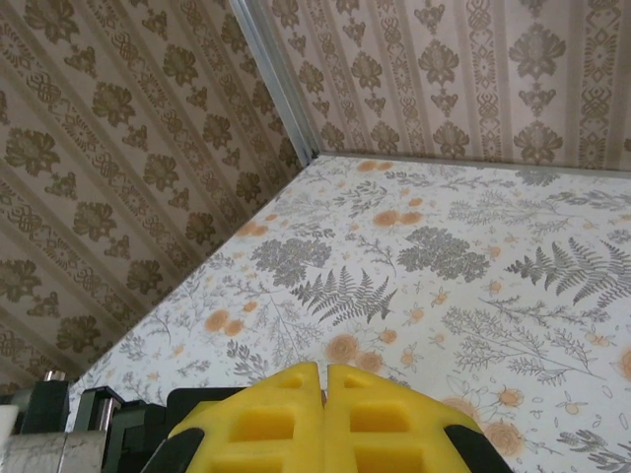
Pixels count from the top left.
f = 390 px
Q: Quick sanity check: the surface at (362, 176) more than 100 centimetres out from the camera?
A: nope
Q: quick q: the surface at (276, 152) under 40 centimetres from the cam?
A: nope
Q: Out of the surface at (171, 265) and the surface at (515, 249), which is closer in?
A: the surface at (515, 249)
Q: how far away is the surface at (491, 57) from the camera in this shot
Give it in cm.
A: roughly 54.7 centimetres
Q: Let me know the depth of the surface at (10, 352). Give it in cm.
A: roughly 58.6 centimetres
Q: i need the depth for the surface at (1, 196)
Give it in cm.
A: roughly 54.5 centimetres
